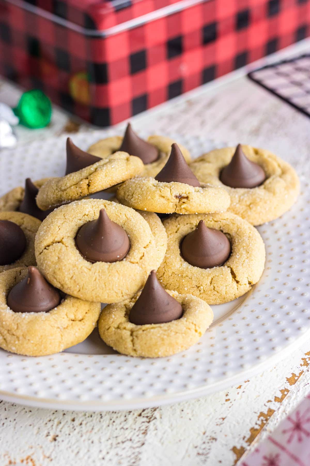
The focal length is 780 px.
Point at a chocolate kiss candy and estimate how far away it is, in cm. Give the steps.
Location: (102, 240)
Endpoints: (77, 234), (129, 246)
Size in the image = sqrt((129 - 77)**2 + (246 - 234)**2) = 53 px
Real size ~ 2.1 cm
Distance from the camera = focal length * real size / size in the image = 780 * 2.1 / 53 = 30.9 cm
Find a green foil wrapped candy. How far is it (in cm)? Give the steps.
Location: (34, 109)
Endpoints: (32, 90), (36, 128)
Size in the image = sqrt((36 - 32)**2 + (128 - 90)**2) = 38 px
Real size ~ 2.2 cm
Distance from the camera = focal length * real size / size in the image = 780 * 2.2 / 38 = 45.2 cm
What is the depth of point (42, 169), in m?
0.41
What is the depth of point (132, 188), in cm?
32.4
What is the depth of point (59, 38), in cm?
43.3
